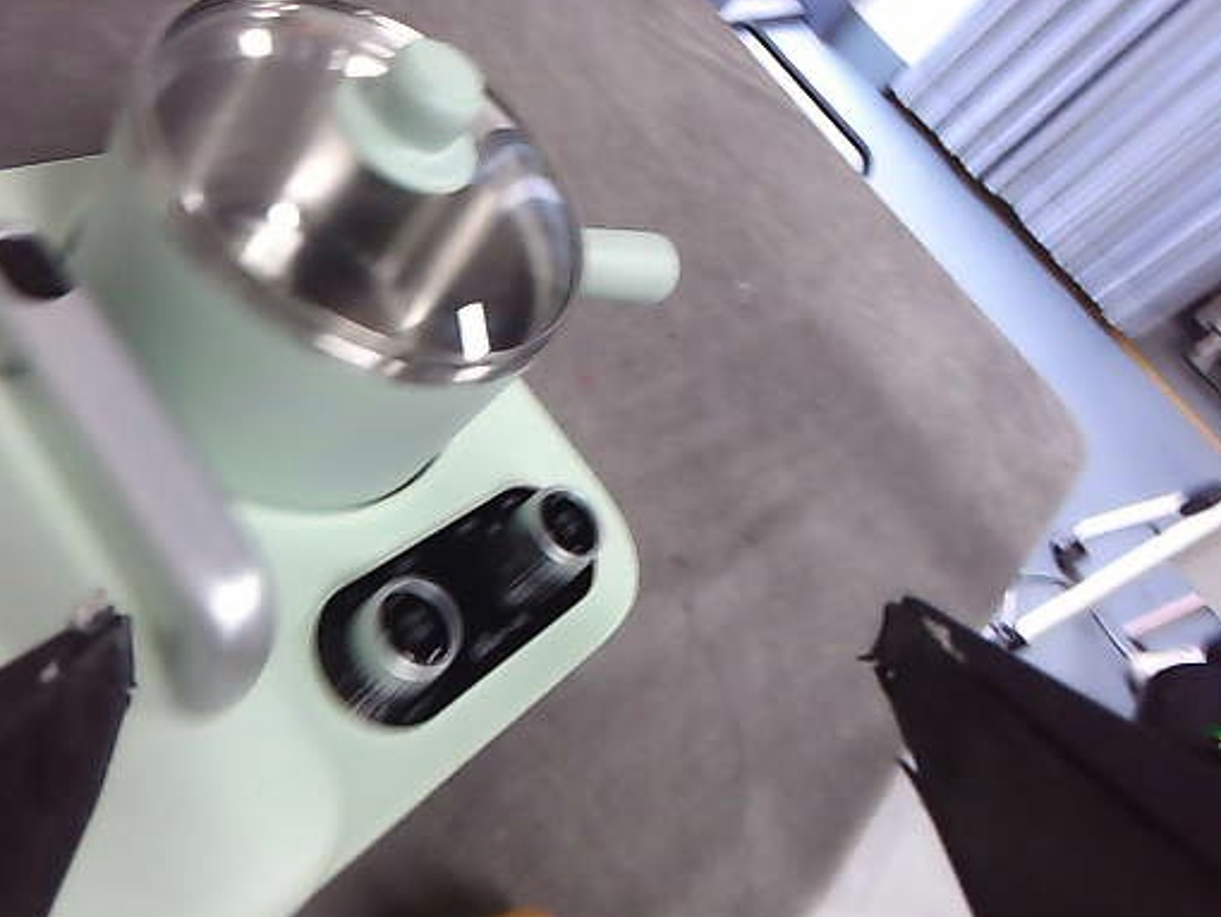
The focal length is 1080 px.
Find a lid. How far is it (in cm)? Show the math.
Pixel: (348, 187)
Opposite edges: (195, 3), (514, 373)
Size in the image = sqrt((514 - 195)^2 + (373 - 3)^2) = 489 px
Actual size: about 15.8 cm
Depth = focal length * actual size / size in the image = 1080 * 15.8 / 489 = 34.9 cm
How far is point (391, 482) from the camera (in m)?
0.391
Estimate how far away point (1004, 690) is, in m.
0.096
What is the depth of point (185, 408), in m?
0.346
